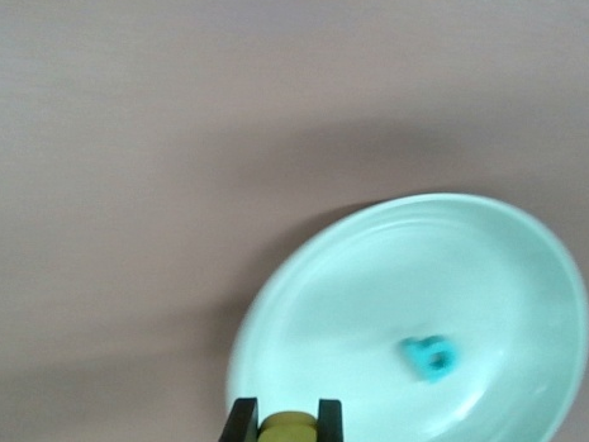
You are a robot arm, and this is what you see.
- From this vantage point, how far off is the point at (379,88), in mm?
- 241 millimeters
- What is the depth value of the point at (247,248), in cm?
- 24.9 centimeters
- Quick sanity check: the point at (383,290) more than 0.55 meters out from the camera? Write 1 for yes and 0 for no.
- 0
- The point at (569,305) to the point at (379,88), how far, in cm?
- 15.9 centimeters
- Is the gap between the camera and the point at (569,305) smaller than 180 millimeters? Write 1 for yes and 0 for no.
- 0
